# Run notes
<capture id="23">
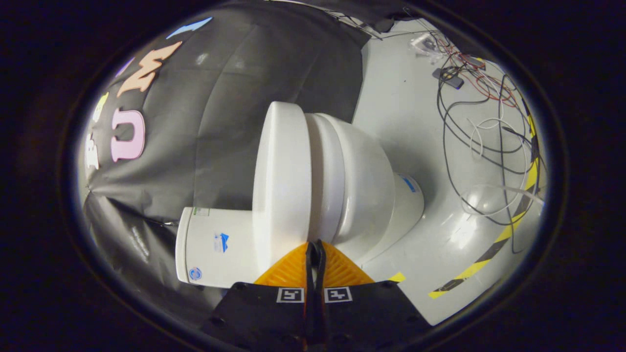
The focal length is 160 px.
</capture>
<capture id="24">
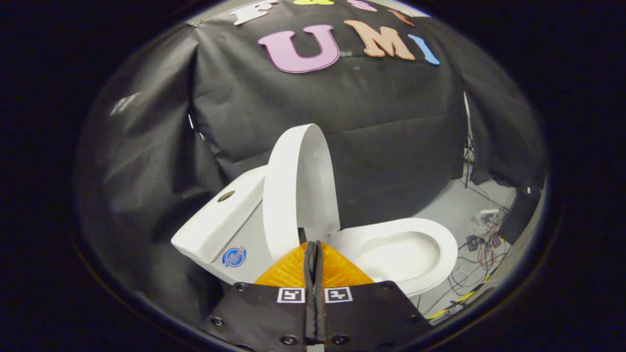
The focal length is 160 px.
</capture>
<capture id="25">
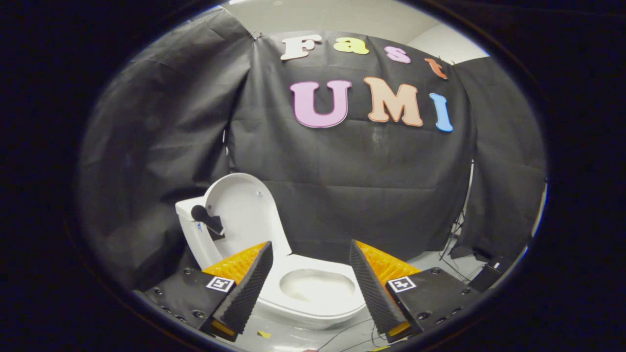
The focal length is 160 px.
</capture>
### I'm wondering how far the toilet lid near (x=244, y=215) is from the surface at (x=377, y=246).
approximately 74.0 centimetres

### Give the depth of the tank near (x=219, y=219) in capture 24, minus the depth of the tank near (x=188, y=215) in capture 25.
-9.5 centimetres

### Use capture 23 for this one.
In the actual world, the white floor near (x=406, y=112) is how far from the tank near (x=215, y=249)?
approximately 83.4 centimetres

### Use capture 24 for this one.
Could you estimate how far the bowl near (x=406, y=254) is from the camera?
approximately 41.4 centimetres

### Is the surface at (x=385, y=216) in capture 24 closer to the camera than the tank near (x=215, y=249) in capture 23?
nope

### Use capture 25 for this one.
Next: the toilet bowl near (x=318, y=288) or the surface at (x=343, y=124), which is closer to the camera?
the toilet bowl near (x=318, y=288)

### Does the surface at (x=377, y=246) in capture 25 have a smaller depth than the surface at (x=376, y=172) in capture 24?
nope

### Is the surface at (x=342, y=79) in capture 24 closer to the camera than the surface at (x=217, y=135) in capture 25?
yep

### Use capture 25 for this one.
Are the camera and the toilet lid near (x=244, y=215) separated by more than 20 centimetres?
yep

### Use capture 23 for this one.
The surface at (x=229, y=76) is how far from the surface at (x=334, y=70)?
approximately 45.8 centimetres

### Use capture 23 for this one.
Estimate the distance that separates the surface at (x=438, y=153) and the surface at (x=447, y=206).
approximately 18.4 centimetres

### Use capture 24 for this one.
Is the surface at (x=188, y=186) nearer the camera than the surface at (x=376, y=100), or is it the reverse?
the surface at (x=188, y=186)

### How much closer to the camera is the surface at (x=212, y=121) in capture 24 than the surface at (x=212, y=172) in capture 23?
12.9 centimetres

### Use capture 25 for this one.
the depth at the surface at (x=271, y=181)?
approximately 80.1 centimetres

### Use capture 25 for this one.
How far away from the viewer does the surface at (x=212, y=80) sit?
approximately 50.2 centimetres

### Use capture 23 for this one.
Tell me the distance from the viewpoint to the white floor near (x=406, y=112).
approximately 47.0 centimetres

